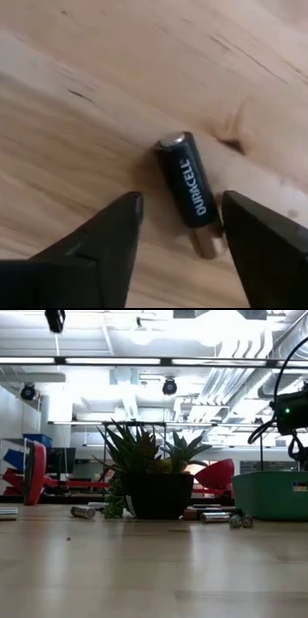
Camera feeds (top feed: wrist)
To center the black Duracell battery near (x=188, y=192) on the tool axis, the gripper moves 0.1 cm right and 1.0 cm up.
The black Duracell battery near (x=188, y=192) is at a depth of 9.6 cm.
